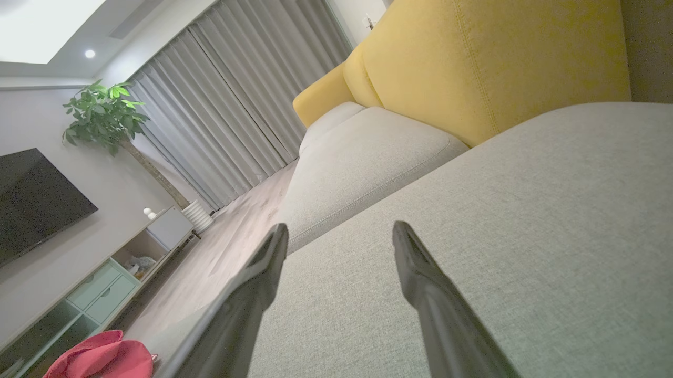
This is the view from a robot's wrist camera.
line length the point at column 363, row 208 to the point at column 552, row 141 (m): 0.37
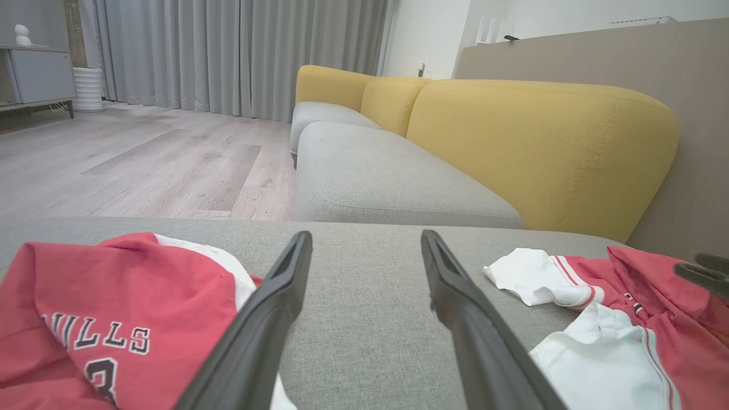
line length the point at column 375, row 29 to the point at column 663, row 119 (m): 3.27
